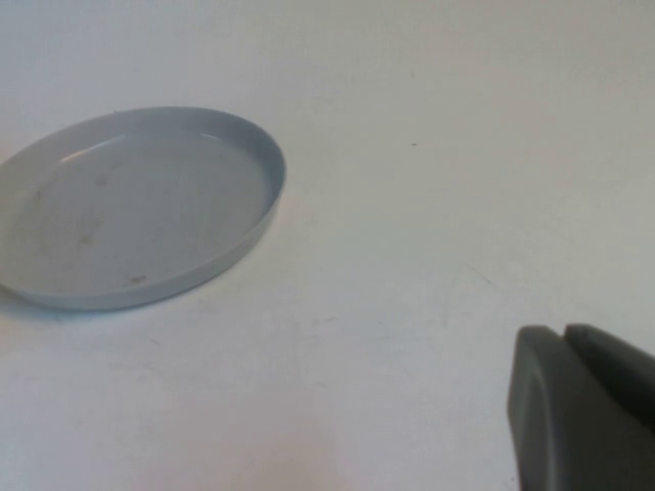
depth at the grey plate seen at column 134, row 205: 395 mm
distance from the spot at column 388, row 381 to the grey plate seen at column 134, row 205: 205 mm
camera-to-spot at column 388, row 381 distance: 291 mm
the spot at column 562, row 385 or the spot at column 326, row 45 in front: the spot at column 562, row 385
